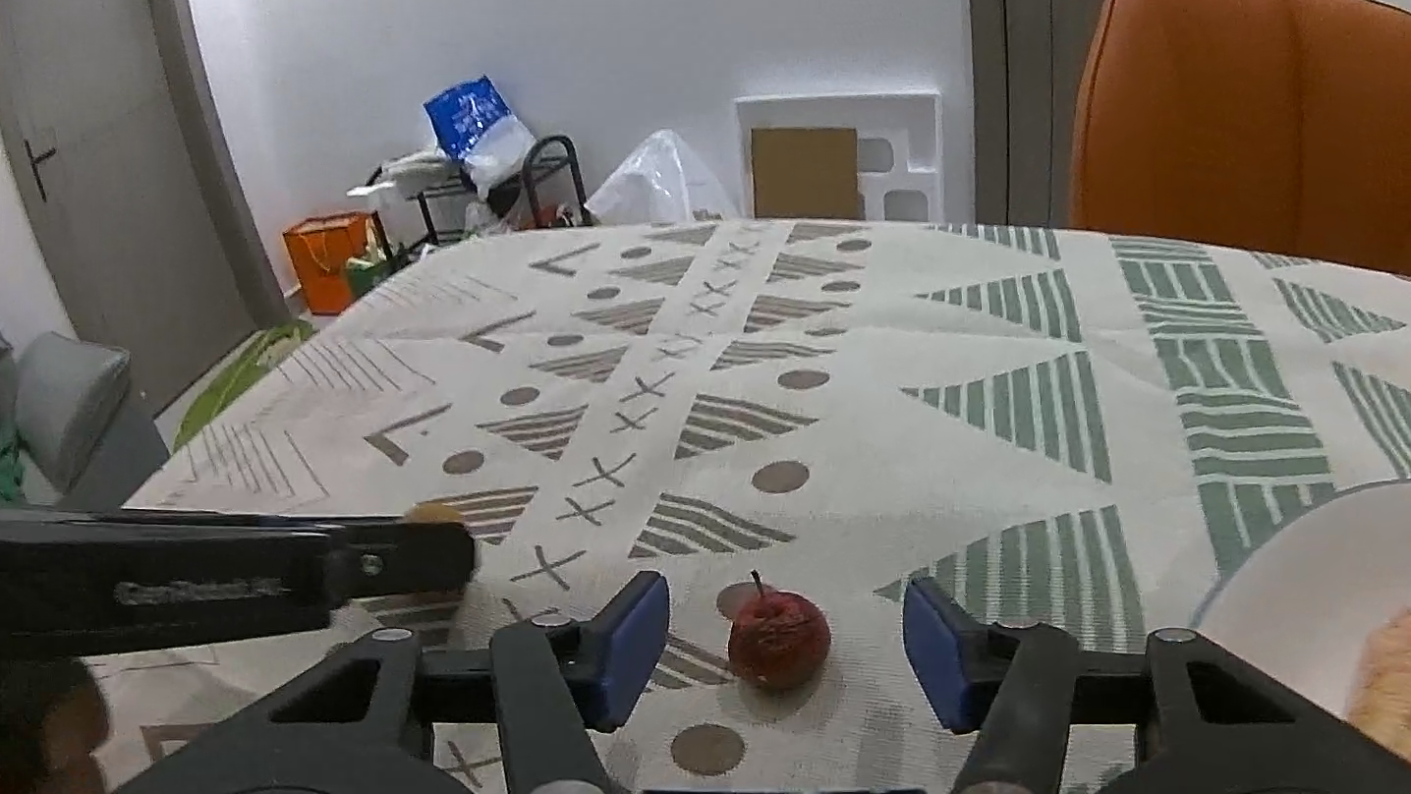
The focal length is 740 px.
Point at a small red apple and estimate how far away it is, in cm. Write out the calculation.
Location: (781, 640)
Edges: (734, 619), (824, 659)
Size in the image = √((824 − 734)² + (659 − 619)²) = 98 px
True size ≈ 2.5 cm
Distance = focal length × true size / size in the image = 740 × 2.5 / 98 = 18.9 cm
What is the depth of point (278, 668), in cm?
19.0
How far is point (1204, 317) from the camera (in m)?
0.291
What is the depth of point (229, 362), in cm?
210.5
